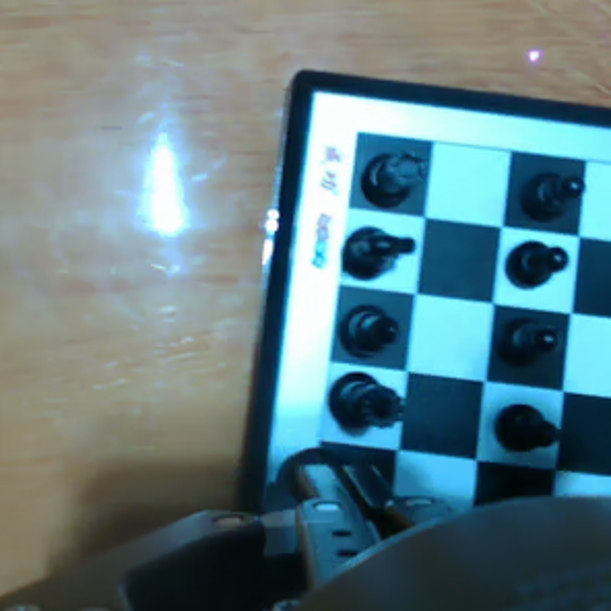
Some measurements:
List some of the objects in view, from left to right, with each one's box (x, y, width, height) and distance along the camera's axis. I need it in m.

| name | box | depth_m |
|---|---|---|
| black chess piece | [328, 374, 75, 57] | 0.259 |
| black chess piece | [339, 306, 59, 51] | 0.258 |
| black chess piece | [343, 227, 74, 54] | 0.258 |
| black chess piece | [361, 153, 66, 55] | 0.257 |
| black chess piece | [495, 405, 64, 47] | 0.264 |
| black chess piece | [497, 318, 64, 47] | 0.264 |
| black chess piece | [506, 242, 64, 47] | 0.263 |
| black chess piece | [520, 173, 66, 48] | 0.265 |

